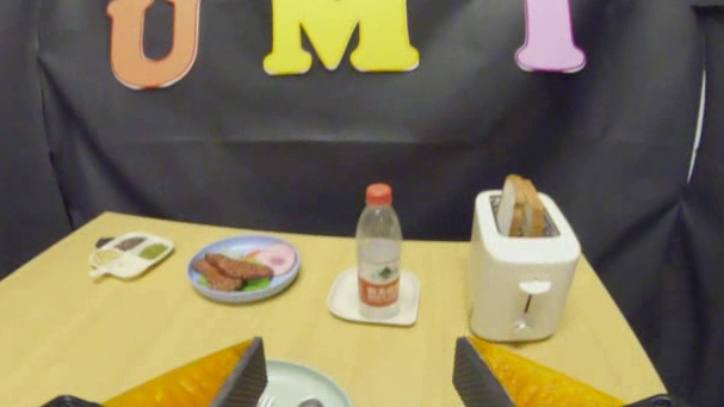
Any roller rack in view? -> nope
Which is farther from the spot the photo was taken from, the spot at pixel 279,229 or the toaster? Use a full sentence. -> Given the spot at pixel 279,229 and the toaster, the farther one from the lens is the spot at pixel 279,229.
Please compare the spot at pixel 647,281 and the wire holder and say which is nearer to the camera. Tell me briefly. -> The camera can't see the wire holder from here.
